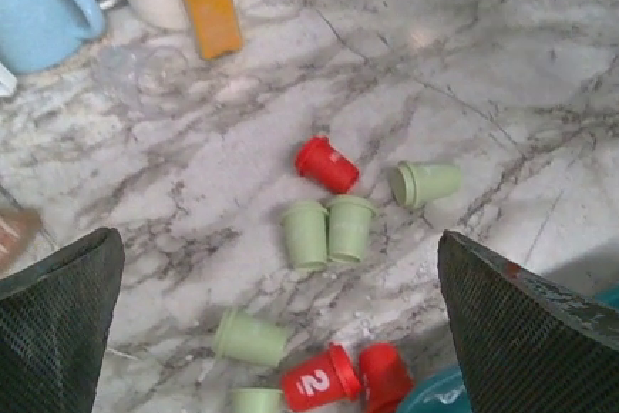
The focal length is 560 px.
<question>Is the blue mug closer to the right or left edge of the photo?</question>
<answer>left</answer>
<question>Where would the blue mug land, bottom or top, once the image is given a quarter-turn clockwise?</question>
<answer>top</answer>
